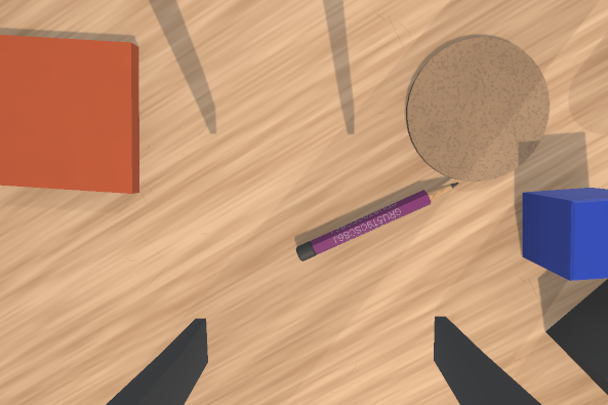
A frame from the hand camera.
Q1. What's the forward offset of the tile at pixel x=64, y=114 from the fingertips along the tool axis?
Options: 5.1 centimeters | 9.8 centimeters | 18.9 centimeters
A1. 9.8 centimeters

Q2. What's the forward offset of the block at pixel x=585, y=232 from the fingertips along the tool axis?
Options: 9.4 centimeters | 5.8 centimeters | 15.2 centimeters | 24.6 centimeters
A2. 5.8 centimeters

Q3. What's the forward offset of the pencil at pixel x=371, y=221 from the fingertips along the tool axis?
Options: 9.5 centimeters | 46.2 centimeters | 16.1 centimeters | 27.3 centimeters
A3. 9.5 centimeters

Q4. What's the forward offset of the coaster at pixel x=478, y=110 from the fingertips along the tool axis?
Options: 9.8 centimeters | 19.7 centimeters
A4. 9.8 centimeters

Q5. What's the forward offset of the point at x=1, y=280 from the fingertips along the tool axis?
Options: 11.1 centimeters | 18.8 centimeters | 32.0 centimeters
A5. 11.1 centimeters

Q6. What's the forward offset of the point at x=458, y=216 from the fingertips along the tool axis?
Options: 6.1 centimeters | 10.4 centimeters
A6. 10.4 centimeters

